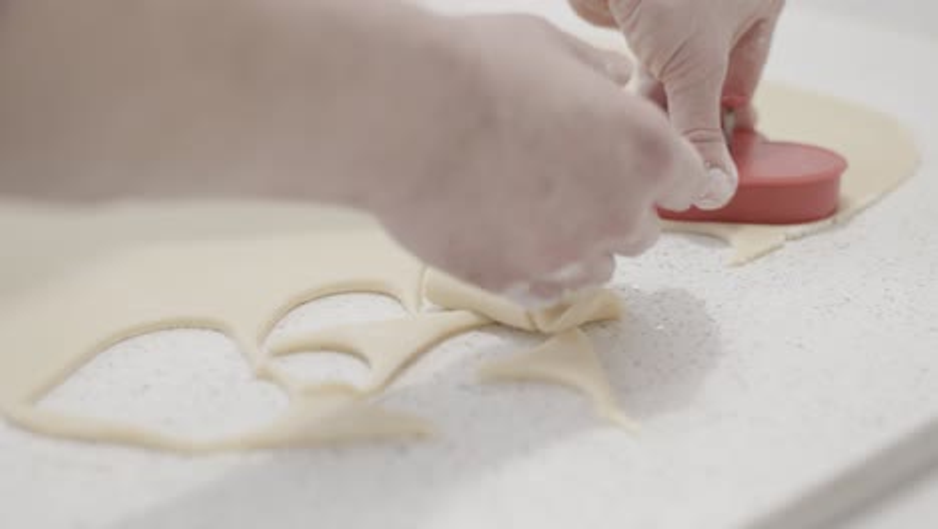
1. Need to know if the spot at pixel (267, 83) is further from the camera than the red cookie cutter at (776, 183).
No.
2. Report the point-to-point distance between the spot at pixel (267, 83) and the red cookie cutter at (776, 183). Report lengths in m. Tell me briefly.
Roughly 0.318 meters.
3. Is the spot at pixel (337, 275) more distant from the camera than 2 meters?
No.
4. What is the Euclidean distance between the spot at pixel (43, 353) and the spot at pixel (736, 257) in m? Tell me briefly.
About 0.310 meters, straight-line.
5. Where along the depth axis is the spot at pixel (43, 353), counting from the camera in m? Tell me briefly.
0.766 meters from the camera.
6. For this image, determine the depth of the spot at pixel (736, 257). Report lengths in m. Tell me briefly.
Somewhere near 0.842 meters.
